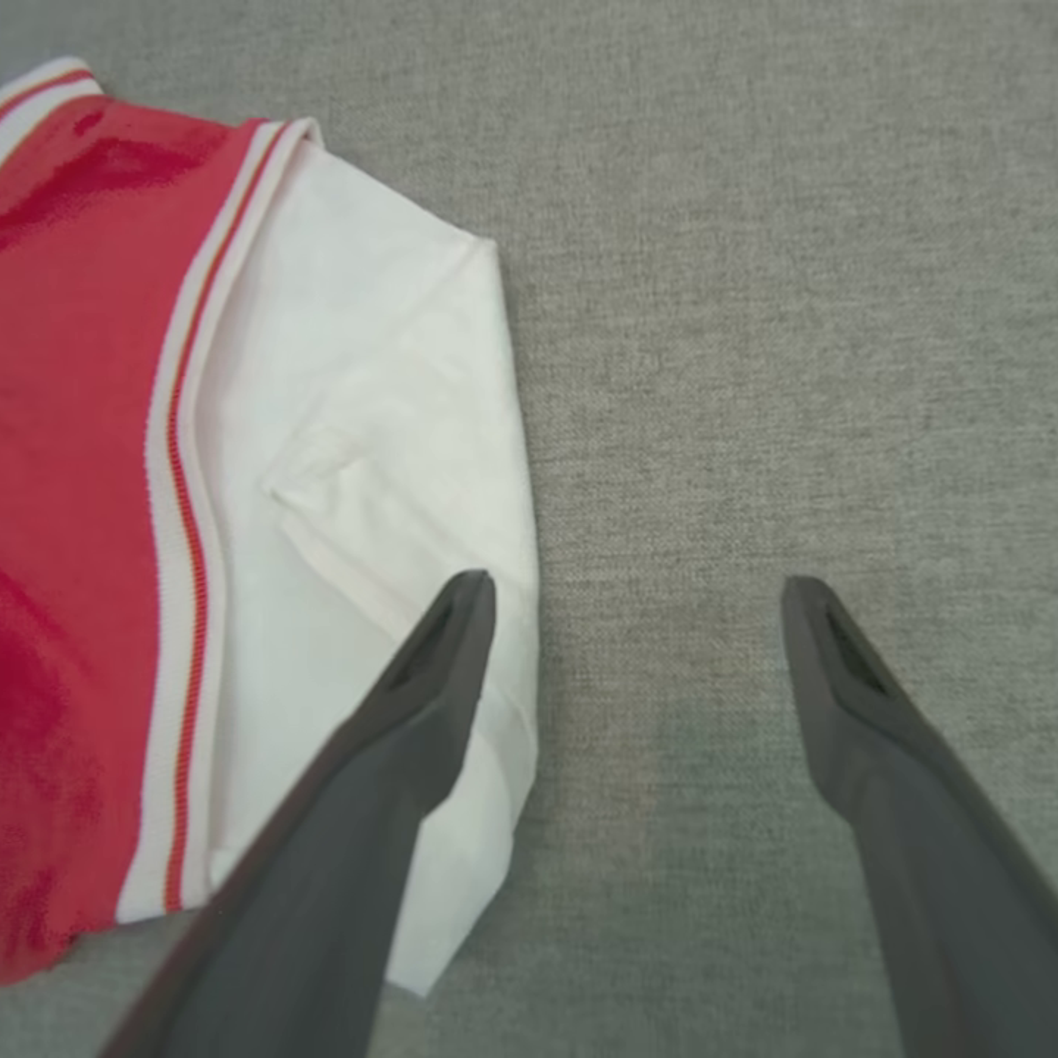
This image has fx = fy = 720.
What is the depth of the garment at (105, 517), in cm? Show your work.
Actual span: about 17.7 cm
Edge pixels: (105, 97), (105, 926)
Apparent span = 926 - 97 = 829 px
Depth = focal length * actual span / apparent span = 720 * 17.7 / 829 = 15.4 cm
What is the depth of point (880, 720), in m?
0.081
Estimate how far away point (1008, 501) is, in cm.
12.7
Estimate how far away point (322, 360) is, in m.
0.142
